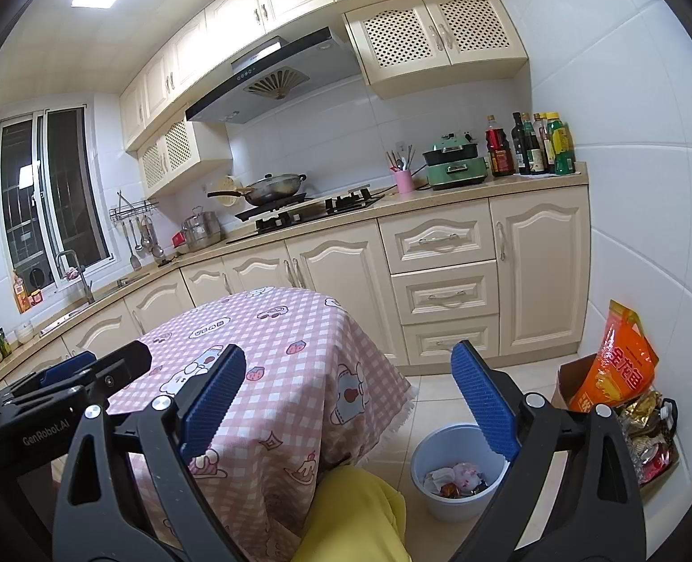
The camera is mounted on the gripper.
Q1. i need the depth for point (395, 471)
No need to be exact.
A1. approximately 78 centimeters

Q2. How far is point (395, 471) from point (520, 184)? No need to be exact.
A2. approximately 106 centimeters

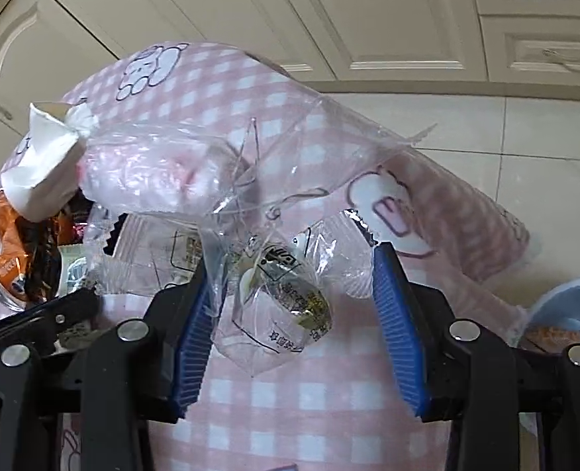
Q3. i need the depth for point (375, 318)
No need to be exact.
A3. approximately 17 centimeters

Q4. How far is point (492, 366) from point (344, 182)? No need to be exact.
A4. approximately 14 centimeters

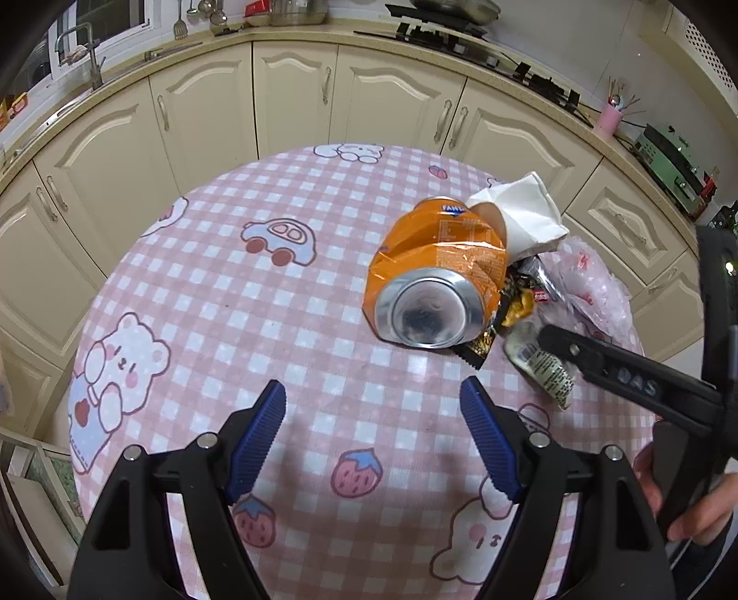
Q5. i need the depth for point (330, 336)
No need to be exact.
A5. approximately 18 centimeters

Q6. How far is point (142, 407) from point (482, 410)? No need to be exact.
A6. approximately 19 centimeters

